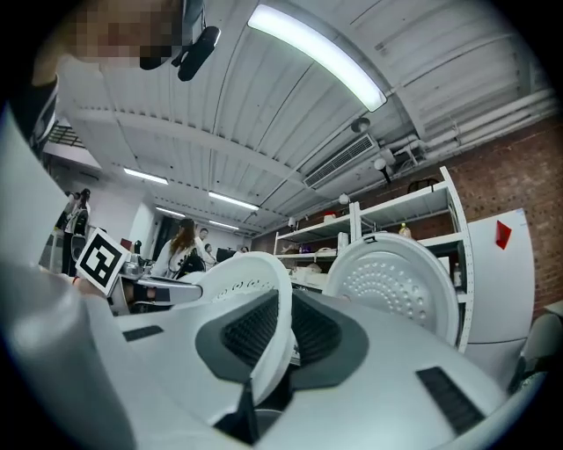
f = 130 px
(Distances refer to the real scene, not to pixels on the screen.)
Distance of point (385,301) relative to point (396,139)? Use a full sentence.
A straight line from point (396,139) to point (385,301) would be 7.1 feet long.
Which is closer to the camera if you compare point (396,139) and point (290,235)? Use a full sentence.
Comparing point (396,139) with point (290,235), the nearer to the camera is point (396,139).
Determine the distance from point (263,218) to point (290,235). Tell me briefly.
As the crow flies, point (263,218) to point (290,235) is 8.0 feet.
